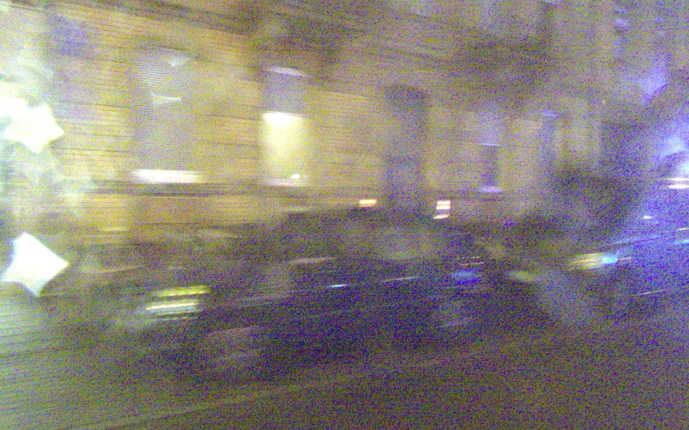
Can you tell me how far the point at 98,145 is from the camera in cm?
771

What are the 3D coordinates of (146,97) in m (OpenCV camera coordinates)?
(-3.28, -1.85, 8.27)

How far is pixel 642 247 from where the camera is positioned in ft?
24.3

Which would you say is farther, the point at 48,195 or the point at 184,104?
the point at 184,104

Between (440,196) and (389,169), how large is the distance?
155 cm

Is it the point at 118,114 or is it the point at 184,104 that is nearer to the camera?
the point at 118,114

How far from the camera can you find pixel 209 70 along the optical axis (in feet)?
28.3

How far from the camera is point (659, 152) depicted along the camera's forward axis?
691 inches

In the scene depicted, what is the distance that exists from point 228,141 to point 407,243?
4627mm

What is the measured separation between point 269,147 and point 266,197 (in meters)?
1.22

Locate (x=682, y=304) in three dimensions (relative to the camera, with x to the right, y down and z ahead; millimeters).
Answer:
(5049, 1275, 8104)

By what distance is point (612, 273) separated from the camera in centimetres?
711

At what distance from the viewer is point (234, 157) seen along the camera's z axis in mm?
8971

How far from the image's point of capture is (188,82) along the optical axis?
8.66 metres

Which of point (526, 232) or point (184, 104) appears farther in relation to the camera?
point (184, 104)

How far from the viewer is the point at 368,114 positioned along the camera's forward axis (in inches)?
417

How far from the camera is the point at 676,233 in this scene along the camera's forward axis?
7.97 meters

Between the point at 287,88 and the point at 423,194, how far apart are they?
12.8ft

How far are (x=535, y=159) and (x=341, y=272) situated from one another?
10.3 m

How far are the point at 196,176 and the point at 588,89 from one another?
36.9ft

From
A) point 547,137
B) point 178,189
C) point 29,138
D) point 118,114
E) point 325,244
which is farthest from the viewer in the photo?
point 547,137

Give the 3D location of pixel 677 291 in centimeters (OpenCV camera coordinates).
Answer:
(569, 125, 928)

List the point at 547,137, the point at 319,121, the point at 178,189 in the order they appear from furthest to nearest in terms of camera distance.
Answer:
1. the point at 547,137
2. the point at 319,121
3. the point at 178,189
